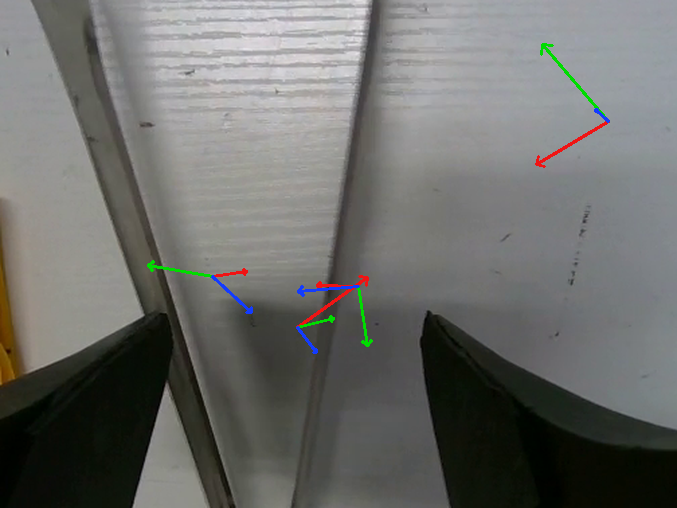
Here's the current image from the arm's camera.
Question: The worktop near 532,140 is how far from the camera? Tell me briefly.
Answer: 15.9 cm.

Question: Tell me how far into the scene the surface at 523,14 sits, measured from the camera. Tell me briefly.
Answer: The surface at 523,14 sits about 15.2 cm away.

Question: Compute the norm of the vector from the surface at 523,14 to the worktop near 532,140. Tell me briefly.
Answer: About 3.5 cm apart.

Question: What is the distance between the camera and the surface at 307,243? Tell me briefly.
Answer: The depth is 17.1 cm.

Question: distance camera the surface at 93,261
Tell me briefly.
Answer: Its depth is about 17.8 cm.

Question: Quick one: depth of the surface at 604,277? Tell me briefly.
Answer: I'd estimate 16.8 cm.

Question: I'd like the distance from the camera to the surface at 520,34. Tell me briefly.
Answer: Close to 15.3 cm.

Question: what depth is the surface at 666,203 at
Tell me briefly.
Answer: Close to 16.1 cm.

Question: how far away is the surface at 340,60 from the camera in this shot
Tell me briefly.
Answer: 15.8 cm.

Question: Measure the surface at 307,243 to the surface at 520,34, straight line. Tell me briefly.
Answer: The distance is about 8.8 cm.

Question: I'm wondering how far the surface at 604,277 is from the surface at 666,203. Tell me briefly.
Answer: About 2.8 cm apart.

